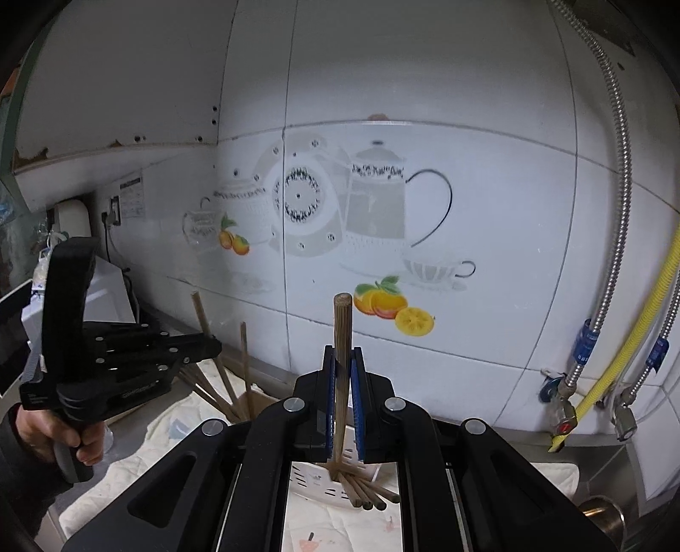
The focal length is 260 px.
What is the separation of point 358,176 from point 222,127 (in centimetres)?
22.8

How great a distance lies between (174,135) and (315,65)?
195 millimetres

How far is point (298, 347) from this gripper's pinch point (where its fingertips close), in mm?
265

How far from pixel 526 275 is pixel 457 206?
102mm

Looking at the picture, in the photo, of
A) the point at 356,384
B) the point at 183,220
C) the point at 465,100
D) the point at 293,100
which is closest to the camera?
the point at 356,384

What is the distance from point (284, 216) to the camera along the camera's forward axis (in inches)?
12.24

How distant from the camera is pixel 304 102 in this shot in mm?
247

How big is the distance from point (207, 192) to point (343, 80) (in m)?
0.259

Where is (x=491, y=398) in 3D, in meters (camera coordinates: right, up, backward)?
(0.200, -0.144, -0.280)

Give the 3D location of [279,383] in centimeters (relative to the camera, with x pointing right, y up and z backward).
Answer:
(-9.7, -15.1, -39.0)

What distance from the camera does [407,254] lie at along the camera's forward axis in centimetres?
26.7

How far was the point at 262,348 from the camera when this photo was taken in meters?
0.419

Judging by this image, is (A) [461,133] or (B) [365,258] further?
(B) [365,258]

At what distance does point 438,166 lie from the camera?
221 millimetres

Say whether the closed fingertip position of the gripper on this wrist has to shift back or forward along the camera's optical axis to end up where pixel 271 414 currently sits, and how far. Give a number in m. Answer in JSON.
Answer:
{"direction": "back", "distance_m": 0.056}

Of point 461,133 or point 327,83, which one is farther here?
point 327,83

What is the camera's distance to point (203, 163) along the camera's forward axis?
1.099 feet

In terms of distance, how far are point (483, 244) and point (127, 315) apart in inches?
27.53

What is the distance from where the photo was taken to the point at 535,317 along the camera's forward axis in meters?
0.227

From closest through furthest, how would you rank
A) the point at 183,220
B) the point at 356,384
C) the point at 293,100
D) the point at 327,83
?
the point at 356,384, the point at 327,83, the point at 293,100, the point at 183,220

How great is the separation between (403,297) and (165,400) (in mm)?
526

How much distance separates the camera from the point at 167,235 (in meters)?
0.435

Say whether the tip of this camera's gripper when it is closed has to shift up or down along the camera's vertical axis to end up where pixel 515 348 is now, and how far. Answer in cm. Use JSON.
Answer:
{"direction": "down", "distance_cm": 3.3}

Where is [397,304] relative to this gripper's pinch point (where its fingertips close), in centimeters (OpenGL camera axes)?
(6.4, 1.8, -16.3)

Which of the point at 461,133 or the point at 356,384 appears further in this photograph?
the point at 461,133

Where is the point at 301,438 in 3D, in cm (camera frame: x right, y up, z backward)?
(-1.1, -4.4, -6.8)

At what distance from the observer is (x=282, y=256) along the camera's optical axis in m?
0.334
